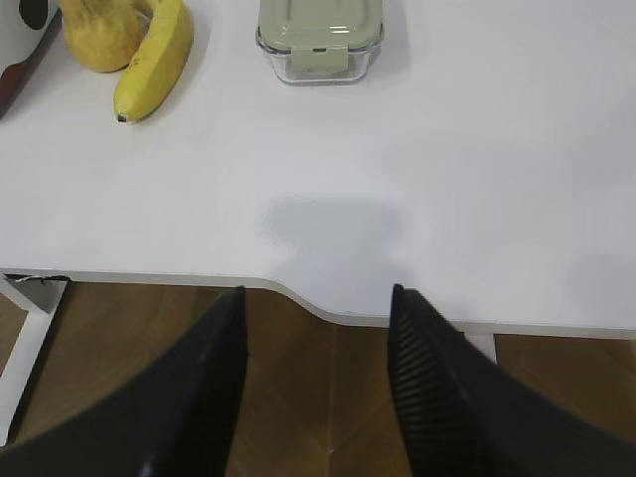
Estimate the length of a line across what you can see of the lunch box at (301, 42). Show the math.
True span ≈ 10.3 cm
Edges: (256, 42), (382, 42)
Span in the image = 382 − 256 = 126 px
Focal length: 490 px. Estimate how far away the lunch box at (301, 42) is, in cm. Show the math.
Depth = focal length × true span / span in the image = 490 × 10.3 / 126 = 40.1 cm
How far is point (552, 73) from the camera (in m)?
0.439
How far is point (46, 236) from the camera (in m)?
0.370
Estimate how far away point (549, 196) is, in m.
0.367
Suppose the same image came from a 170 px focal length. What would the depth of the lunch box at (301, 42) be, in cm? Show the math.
Depth = focal length × true span / span in the image = 170 × 10.3 / 126 = 13.9 cm
